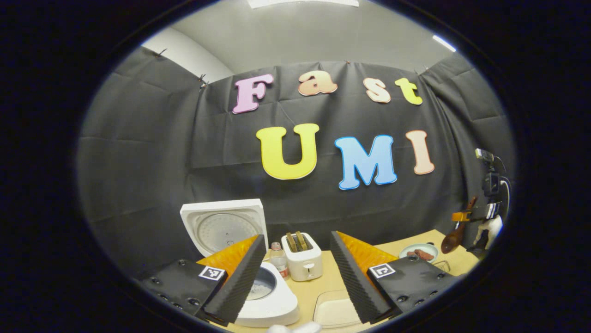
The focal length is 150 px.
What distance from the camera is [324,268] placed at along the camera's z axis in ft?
1.748

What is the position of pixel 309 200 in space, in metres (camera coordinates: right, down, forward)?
(0.078, 0.209, 0.812)

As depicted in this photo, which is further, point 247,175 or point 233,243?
point 247,175

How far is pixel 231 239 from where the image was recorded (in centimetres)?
40.4

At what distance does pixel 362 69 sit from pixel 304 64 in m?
0.462

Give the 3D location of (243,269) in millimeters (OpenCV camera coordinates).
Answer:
(-37, 82, 77)

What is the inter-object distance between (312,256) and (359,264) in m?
0.474

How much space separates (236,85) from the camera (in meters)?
0.922

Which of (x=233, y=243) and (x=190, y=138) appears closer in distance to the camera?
(x=233, y=243)

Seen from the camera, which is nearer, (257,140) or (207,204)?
(207,204)

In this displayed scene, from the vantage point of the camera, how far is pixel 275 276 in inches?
13.48

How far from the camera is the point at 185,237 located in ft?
2.187

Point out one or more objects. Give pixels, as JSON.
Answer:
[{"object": "worktop", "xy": [323, 282]}, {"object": "spoon", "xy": [455, 233]}]

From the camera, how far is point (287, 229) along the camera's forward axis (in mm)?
813

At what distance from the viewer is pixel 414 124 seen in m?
0.745

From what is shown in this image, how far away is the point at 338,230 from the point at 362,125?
2.403ft

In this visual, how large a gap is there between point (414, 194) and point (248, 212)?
3.180 ft

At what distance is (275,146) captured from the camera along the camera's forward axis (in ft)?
2.782
